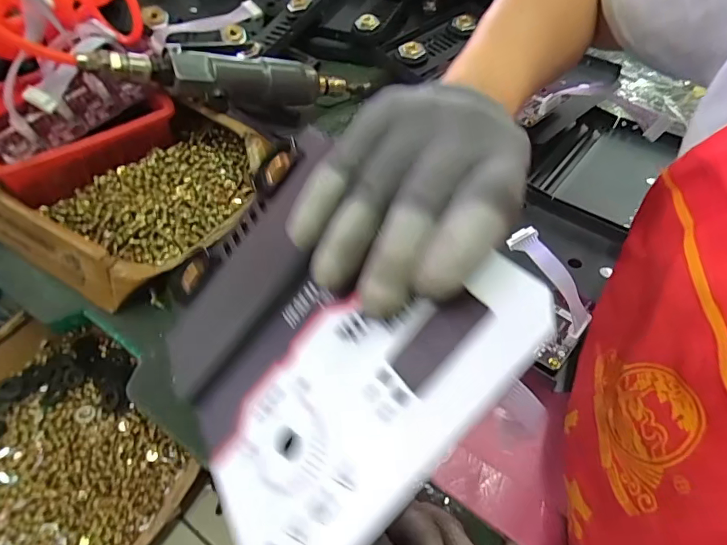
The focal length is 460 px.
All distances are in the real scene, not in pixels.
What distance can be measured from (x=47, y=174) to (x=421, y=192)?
0.33 m

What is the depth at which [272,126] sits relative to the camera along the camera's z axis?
484mm

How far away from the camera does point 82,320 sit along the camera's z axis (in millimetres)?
361

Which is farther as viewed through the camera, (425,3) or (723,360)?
(425,3)

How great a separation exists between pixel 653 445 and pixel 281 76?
41.1 cm

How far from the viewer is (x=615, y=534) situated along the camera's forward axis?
0.22 meters

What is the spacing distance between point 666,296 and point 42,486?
42.7 cm

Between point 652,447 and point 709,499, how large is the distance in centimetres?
2.7

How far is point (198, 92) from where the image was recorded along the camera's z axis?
39.6 centimetres

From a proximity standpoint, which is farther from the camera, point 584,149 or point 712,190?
point 584,149

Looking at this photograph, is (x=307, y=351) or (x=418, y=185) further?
(x=307, y=351)

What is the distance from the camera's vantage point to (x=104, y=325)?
0.35 metres

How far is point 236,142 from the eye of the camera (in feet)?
1.42

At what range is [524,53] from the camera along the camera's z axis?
10.75 inches

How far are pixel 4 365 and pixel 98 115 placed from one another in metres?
0.23

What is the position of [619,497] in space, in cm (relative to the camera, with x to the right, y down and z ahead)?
(12.1, 10.7, 21.8)

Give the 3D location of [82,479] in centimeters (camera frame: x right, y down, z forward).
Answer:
(-21.6, 16.0, 35.3)

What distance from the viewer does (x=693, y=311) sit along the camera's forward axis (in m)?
0.21

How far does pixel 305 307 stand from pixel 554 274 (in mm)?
170

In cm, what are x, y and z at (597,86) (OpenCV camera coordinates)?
(23.6, -18.8, 46.3)

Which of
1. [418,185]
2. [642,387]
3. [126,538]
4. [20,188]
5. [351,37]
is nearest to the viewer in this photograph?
[418,185]

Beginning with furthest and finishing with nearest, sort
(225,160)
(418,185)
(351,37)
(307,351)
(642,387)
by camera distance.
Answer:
1. (351,37)
2. (225,160)
3. (642,387)
4. (307,351)
5. (418,185)

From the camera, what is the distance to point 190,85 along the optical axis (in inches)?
15.22
